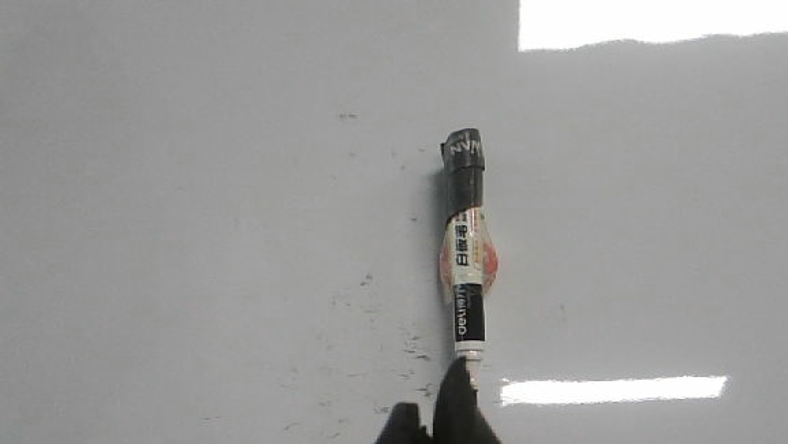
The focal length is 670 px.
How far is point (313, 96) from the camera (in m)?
0.37
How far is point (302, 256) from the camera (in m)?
0.35
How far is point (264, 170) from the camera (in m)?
0.36
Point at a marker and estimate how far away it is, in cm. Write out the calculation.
Location: (469, 260)
Edge pixels: (440, 258), (496, 258)
Apparent span = 496 - 440 = 56 px
Real span: about 2.8 cm
Depth = focal length * real span / apparent span = 670 * 2.8 / 56 = 33.5 cm
